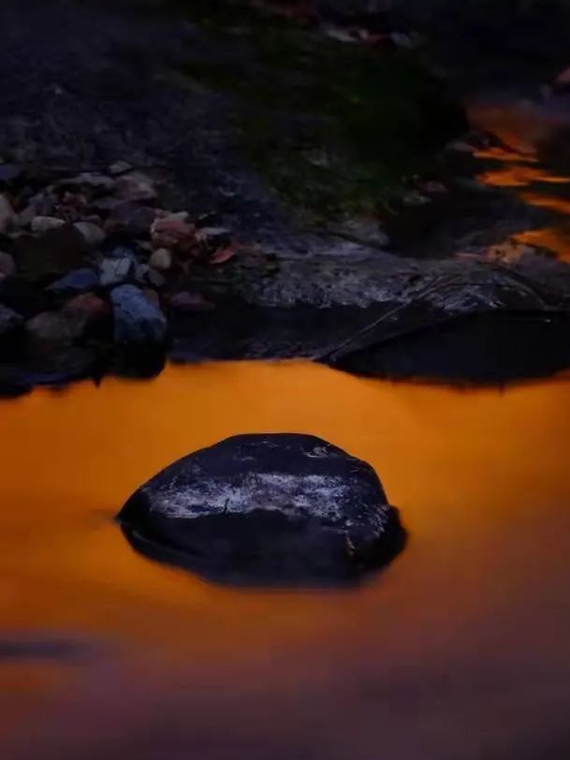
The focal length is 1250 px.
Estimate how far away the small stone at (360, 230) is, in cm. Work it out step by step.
Endpoints: (325, 226), (388, 240)
Physical size ≈ 22.9 cm
Size in pixels = √((388 - 325)² + (240 - 226)²) = 65 px
Distance = focal length × physical size / size in pixels = 1250 × 22.9 / 65 = 440.4 cm
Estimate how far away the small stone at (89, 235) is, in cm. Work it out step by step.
Endpoints: (79, 221), (97, 246)
Physical size ≈ 9.5 cm
Size in pixels = √((97 - 79)² + (246 - 221)²) = 31 px
Distance = focal length × physical size / size in pixels = 1250 × 9.5 / 31 = 383.1 cm
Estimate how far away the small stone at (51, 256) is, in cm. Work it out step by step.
Endpoints: (15, 262), (86, 243)
Physical size ≈ 21.8 cm
Size in pixels = √((86 - 15)² + (262 - 243)²) = 73 px
Distance = focal length × physical size / size in pixels = 1250 × 21.8 / 73 = 373.3 cm
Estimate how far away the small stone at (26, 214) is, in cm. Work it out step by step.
Endpoints: (37, 202), (17, 224)
Physical size ≈ 9.4 cm
Size in pixels = √((37 - 17)² + (224 - 202)²) = 30 px
Distance = focal length × physical size / size in pixels = 1250 × 9.4 / 30 = 391.7 cm
